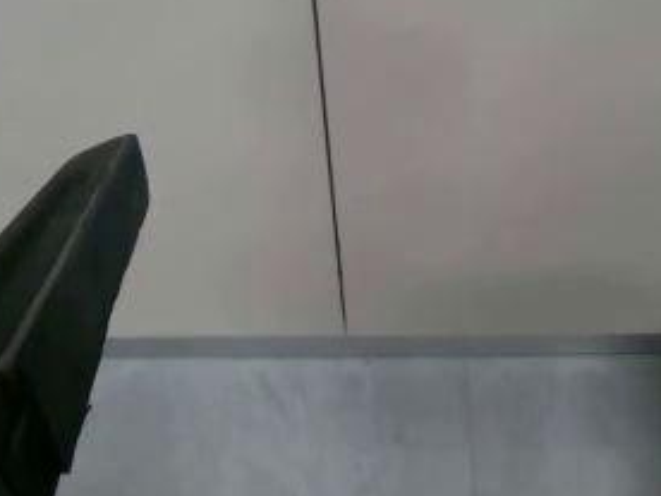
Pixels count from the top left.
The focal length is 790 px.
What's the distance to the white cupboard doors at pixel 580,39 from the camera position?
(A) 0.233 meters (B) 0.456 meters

(B)

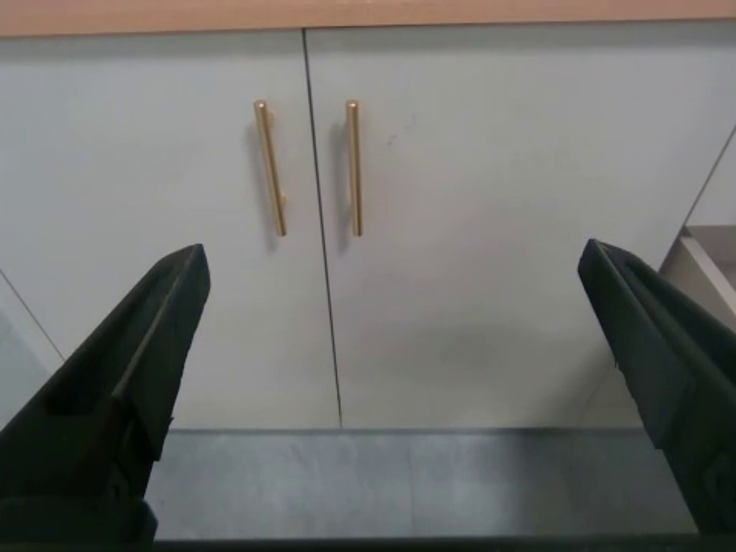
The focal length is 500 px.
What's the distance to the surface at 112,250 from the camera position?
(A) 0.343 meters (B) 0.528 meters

(B)

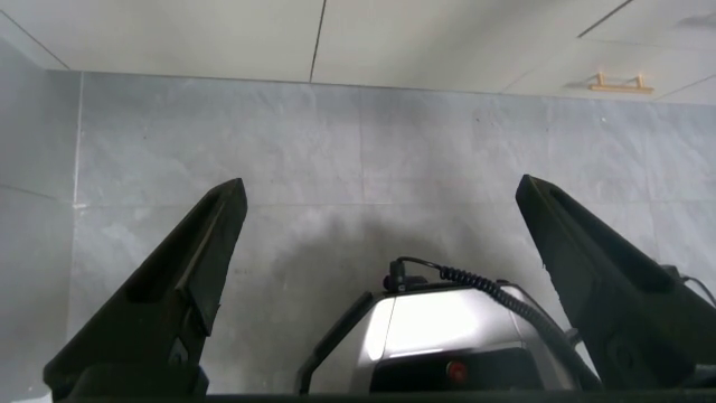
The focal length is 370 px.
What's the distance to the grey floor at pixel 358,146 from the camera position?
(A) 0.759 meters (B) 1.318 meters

(A)

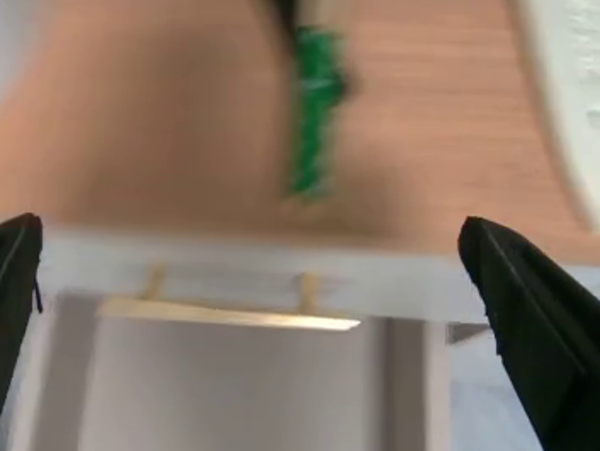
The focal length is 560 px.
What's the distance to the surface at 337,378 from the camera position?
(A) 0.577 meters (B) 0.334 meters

(A)

